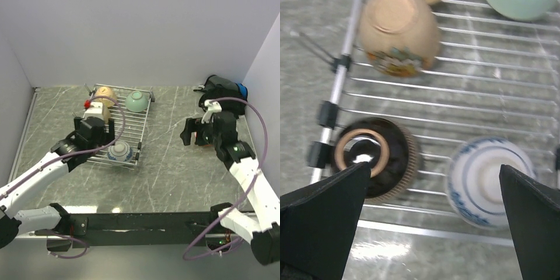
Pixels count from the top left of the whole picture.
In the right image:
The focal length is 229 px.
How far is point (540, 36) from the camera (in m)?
0.383
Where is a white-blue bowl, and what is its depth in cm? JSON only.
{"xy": [491, 177], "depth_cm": 24.2}
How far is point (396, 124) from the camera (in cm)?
28.0
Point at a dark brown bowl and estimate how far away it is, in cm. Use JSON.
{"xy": [377, 156], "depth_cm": 24.1}
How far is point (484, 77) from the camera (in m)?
0.369
